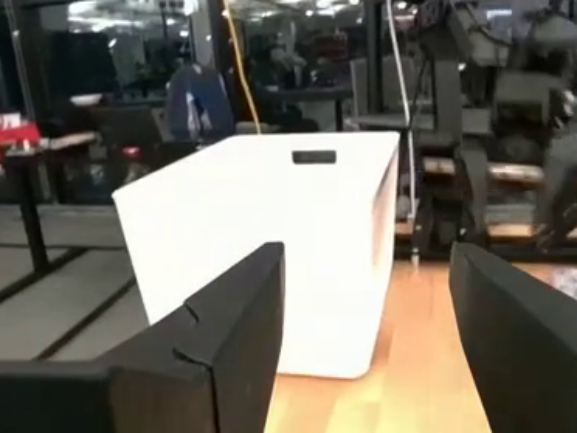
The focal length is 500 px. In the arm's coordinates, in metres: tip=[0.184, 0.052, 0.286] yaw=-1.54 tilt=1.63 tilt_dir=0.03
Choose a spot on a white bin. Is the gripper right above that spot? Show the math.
White bin: at (321, 235)
Going straight down, the gripper lands: below the picture
Gap right in the picture ≈ -0.012 m
Gap up in the picture ≈ 0.357 m
Picture right, in the arm's axes = (cos(yaw), sin(yaw)) = (cos(-1.54), sin(-1.54)) = (0.031, -1.000)
Picture up, in the arm's axes = (-sin(yaw), cos(yaw)) = (1.000, 0.031)
Move = gap right × picture right + gap up × picture up = -0.012 × (0.031, -1.000) + 0.357 × (1.000, 0.031) = (0.357, 0.023) m
Target = tip + move = (0.184, 0.052) + (0.357, 0.023) = (0.541, 0.075) m
Distance to move = √(0.357² + 0.023²) = 0.358 m
Lined up (within 0.02 m)? 0.358 ≥ 0.02, so no
